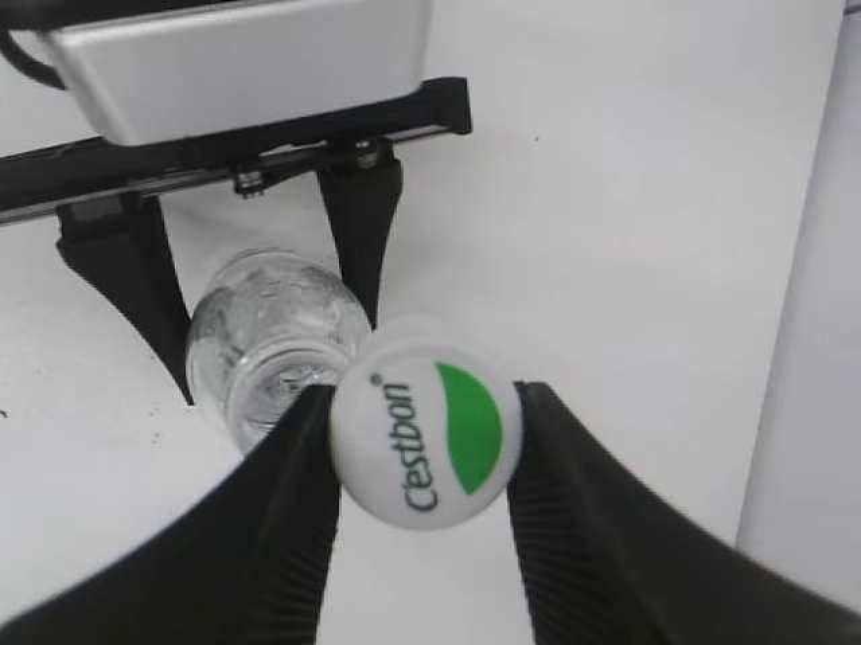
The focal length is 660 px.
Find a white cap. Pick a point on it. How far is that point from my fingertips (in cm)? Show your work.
Where the fingertips would meet: pixel (427, 436), depth: about 12.1 cm
White cap: pixel (425, 441), depth: about 10.3 cm
Ahead = object depth - fingertip depth = 10.3 - 12.1 = -1.8 cm
Right of the fingertips: about 0.0 cm
Down from the fingertips: about -0.3 cm
Distance = sqrt(ahead^2 + right^2 + down^2) = sqrt((-1.8)^2 + 0.0^2 + (-0.3)^2) = 1.8 cm
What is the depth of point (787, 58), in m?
0.389
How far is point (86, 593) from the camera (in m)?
0.063
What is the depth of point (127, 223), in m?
0.200
